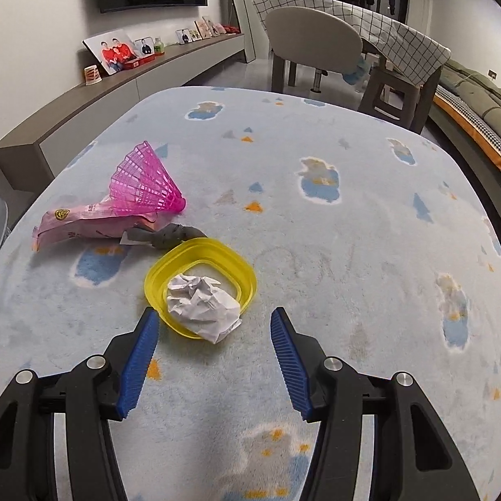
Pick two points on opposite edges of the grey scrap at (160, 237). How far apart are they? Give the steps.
Physical size ≈ 6.7 cm
Opposite edges: (121, 242), (203, 233)
Size in the image = √((203 − 121)² + (242 − 233)²) = 82 px
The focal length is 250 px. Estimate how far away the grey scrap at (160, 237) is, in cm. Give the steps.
Distance = focal length × physical size ÷ size in the image = 250 × 6.7 ÷ 82 = 20.4 cm
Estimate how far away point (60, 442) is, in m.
0.121
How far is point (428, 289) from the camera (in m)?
0.180
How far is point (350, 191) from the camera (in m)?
0.257
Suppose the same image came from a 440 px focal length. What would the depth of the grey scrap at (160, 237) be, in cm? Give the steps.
Distance = focal length × physical size ÷ size in the image = 440 × 6.7 ÷ 82 = 36.0 cm
